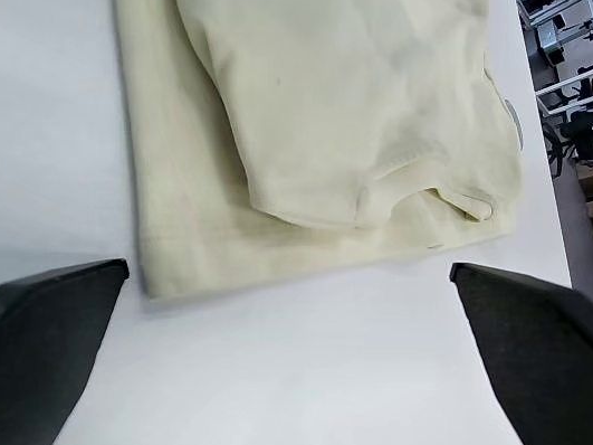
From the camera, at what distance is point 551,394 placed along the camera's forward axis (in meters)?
0.060

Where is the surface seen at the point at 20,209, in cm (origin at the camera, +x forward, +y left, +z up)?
(8.6, 7.1, 0.3)

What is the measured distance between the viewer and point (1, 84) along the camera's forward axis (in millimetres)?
90

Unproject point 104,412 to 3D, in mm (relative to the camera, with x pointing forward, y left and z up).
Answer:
(85, 51, -50)

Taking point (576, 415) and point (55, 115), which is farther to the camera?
point (55, 115)

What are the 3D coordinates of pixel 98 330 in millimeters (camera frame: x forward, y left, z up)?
(78, 46, -25)

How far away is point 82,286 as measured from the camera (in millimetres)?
72

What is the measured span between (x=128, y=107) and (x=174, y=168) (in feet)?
0.074

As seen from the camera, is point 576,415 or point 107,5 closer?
point 576,415

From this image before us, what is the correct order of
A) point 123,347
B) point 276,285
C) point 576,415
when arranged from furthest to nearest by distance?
point 276,285 → point 123,347 → point 576,415

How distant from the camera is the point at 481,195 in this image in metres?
0.267

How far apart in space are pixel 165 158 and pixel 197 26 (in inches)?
1.78

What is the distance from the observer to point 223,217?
4.52 inches

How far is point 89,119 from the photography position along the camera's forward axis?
0.101 m

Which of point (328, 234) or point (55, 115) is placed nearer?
point (55, 115)

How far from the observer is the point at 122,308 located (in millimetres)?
94

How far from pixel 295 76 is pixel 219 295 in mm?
89

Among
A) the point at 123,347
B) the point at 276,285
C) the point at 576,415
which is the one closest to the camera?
the point at 576,415

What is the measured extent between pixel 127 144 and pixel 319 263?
8.2 cm

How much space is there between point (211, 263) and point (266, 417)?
0.058 m

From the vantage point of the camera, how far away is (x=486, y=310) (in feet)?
0.271

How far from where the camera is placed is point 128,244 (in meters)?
0.099

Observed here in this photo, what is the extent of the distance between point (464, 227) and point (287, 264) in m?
0.166
